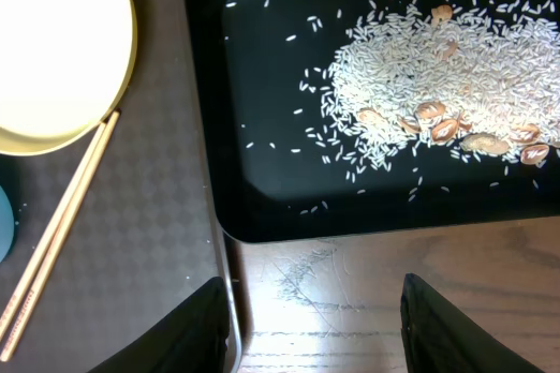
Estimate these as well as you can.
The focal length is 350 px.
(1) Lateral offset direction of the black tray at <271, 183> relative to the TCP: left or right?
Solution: left
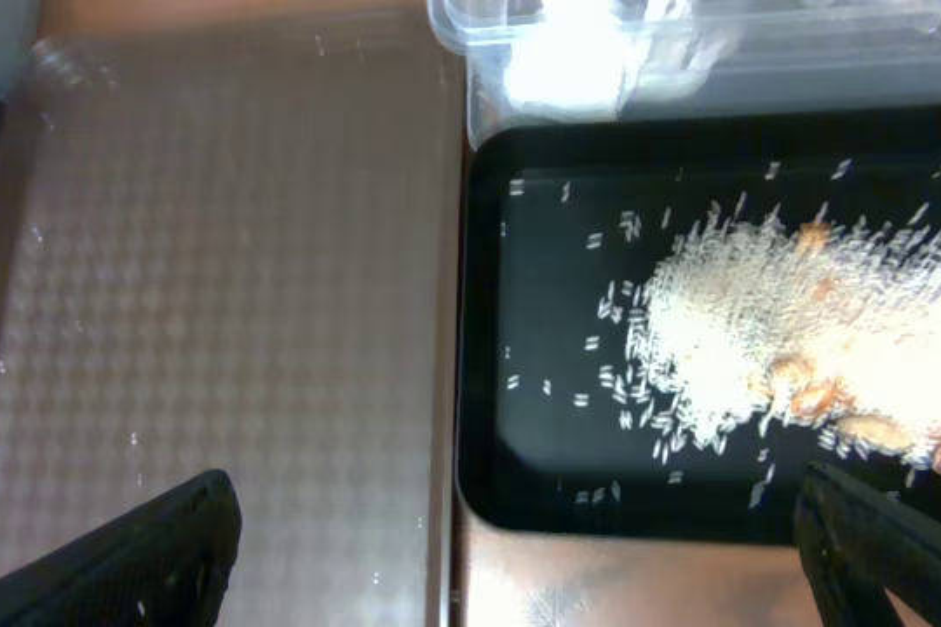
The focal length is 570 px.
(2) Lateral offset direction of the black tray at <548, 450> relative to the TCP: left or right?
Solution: right
